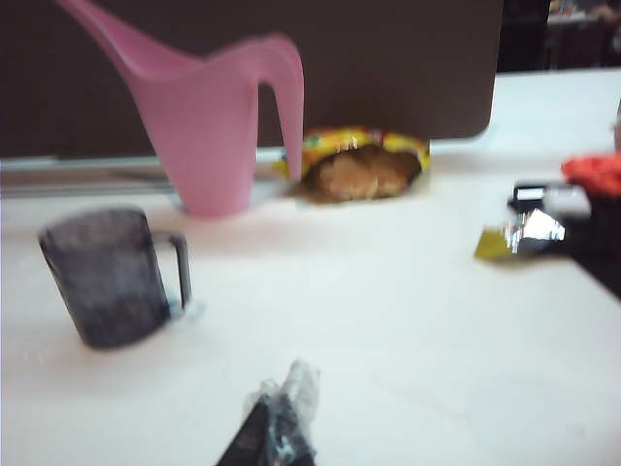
[request] What distance is the spot at [464, 399] from the camera at (centimetres)? Leave out the unit.
[reply] 29.0
[request] How far would I have to move to get from the spot at [363, 331] to the spot at [222, 345] in a straight line (centimetres)? Leave out the unit.
[reply] 11.4
[request] Is the spot at [571, 96] or is the spot at [559, 316] the farther one from the camera?
[reply] spot at [571, 96]
[request] Please report the distance between the lens and the spot at [363, 331]. Measure in centimetres. Leave out the unit.
[reply] 35.7
